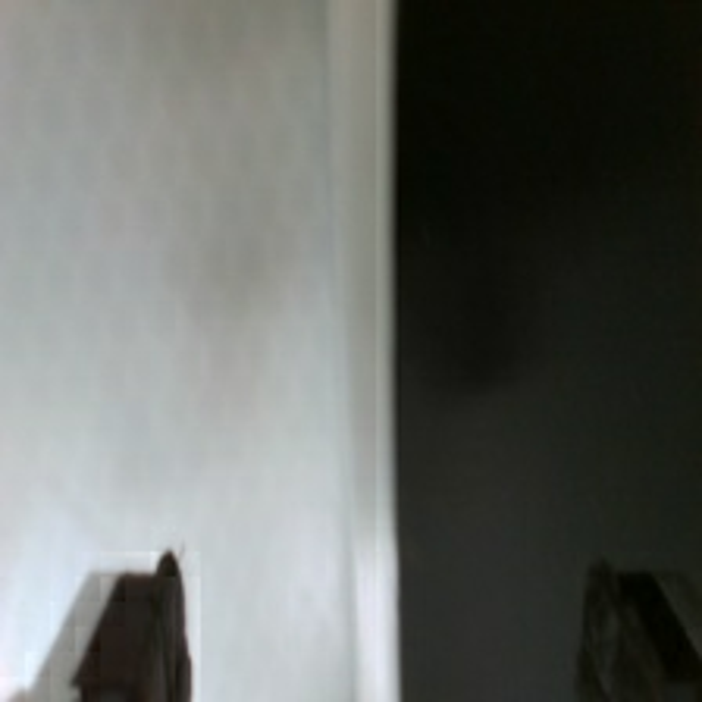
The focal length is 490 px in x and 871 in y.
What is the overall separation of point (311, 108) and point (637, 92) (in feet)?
0.21

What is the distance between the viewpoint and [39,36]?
0.09m

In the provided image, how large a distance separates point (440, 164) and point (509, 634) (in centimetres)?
6.6

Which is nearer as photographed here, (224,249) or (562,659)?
(224,249)

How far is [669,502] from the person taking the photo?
0.12 metres

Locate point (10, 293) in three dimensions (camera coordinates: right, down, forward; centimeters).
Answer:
(-6.4, -0.5, 9.2)

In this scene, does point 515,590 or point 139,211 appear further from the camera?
point 515,590

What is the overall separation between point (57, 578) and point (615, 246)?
12.2cm

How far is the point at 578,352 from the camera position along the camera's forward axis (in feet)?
0.35

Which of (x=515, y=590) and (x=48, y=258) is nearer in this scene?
(x=48, y=258)

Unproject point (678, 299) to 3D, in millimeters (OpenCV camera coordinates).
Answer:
(70, -6, 108)

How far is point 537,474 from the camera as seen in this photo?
11.2cm

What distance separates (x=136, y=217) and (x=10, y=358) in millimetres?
29

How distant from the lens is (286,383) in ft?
0.30

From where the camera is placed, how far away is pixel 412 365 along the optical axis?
0.302 ft

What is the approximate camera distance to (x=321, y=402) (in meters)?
0.09

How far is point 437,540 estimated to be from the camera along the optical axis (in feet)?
0.35

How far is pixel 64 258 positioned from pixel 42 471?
0.03 m

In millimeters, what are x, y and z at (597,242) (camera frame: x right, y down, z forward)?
(50, -12, 104)

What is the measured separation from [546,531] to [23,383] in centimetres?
11.1

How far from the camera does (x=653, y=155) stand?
10.2cm
